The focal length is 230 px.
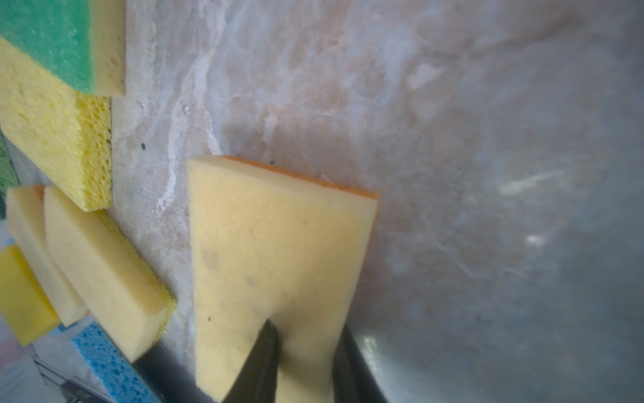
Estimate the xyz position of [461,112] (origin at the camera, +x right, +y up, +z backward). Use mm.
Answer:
(42, 23, -61)

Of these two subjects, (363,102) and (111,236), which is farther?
(111,236)

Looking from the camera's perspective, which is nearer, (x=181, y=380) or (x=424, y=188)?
(x=424, y=188)

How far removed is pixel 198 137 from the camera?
10.7cm

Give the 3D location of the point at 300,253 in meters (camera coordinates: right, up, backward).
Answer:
(-0.001, -0.015, -0.071)

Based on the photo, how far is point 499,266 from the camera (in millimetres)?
66

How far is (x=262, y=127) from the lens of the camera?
3.55 inches

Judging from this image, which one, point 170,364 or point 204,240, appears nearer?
point 204,240

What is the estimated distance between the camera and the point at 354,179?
79 mm

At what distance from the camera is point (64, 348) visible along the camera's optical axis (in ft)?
1.137

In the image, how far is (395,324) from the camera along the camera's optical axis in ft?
0.281

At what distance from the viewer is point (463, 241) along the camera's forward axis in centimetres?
6.9

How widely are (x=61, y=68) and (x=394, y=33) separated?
6.17 inches

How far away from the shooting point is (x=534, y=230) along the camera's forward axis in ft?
0.198

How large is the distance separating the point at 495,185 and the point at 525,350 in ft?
0.161

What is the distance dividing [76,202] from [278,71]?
0.164 metres

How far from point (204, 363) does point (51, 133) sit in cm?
16.1

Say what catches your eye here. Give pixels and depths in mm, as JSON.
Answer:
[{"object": "tan sponge", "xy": [271, 244], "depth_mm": 75}]
